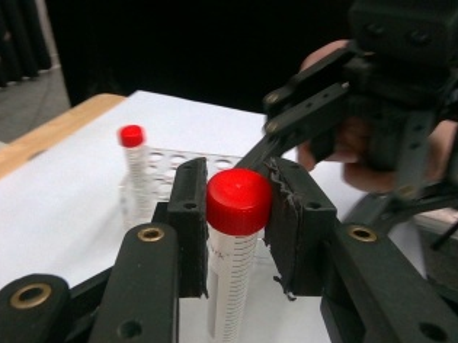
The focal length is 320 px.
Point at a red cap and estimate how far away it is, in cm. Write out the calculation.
Position in the image: (239, 195)
Opposite edges: (239, 169), (239, 234)
Span in the image = 234 - 169 = 65 px
Actual span ≈ 1.9 cm
Depth = focal length × actual span / span in the image = 320 × 1.9 / 65 = 9.4 cm
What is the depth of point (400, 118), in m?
0.16
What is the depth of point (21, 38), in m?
2.14
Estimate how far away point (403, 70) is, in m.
0.16
